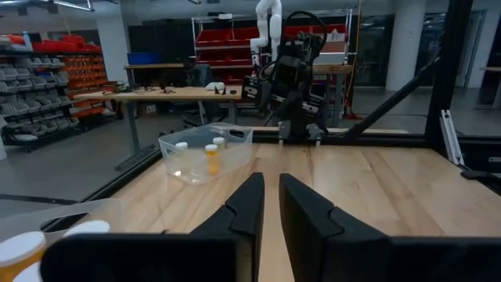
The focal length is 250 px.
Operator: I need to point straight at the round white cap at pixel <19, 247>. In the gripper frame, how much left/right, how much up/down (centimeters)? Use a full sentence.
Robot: It's 24.5 centimetres left and 12.9 centimetres down in the gripper's frame.
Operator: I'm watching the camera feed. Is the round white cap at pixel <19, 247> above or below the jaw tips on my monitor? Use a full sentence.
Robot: The round white cap at pixel <19, 247> appears below the jaw tips in the picture.
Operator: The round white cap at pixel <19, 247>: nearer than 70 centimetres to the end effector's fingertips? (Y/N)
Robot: Y
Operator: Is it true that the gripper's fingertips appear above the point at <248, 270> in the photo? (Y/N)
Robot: Y.
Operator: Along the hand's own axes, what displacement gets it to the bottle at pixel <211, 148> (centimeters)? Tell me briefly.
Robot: Move 9.9 centimetres left, 14.1 centimetres down and 41.4 centimetres forward.
